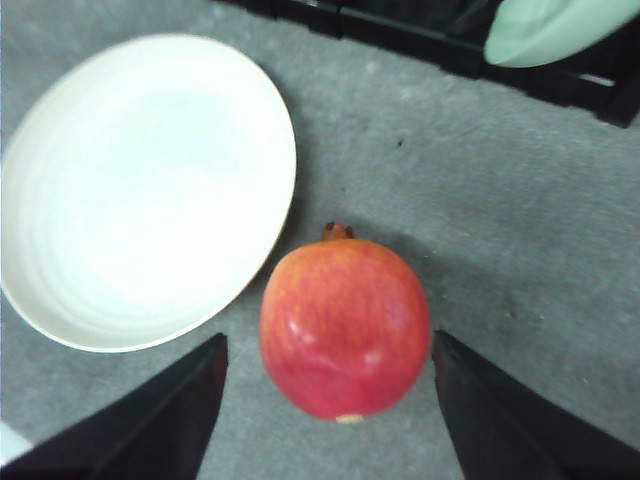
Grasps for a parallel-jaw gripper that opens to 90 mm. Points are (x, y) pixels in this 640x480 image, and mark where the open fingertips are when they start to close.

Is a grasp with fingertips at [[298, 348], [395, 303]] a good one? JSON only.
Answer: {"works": false, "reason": "too_narrow"}

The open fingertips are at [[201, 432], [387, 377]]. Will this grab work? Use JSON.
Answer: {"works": false, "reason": "finger_hits_object"}

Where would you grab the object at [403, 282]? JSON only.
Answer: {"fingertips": [[304, 425], [389, 233]]}

